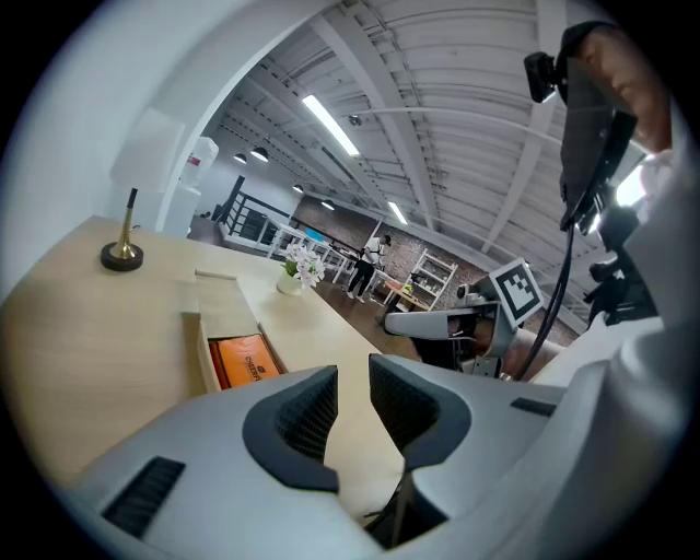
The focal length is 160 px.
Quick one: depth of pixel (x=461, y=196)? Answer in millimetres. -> 2477
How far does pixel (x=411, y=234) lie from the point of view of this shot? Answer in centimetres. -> 430.0
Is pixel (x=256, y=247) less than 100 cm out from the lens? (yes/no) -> No.
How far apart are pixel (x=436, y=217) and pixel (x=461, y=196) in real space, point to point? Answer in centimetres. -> 104.1
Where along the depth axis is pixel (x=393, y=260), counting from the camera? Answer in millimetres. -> 4392
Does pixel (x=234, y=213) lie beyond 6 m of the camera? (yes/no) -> No.
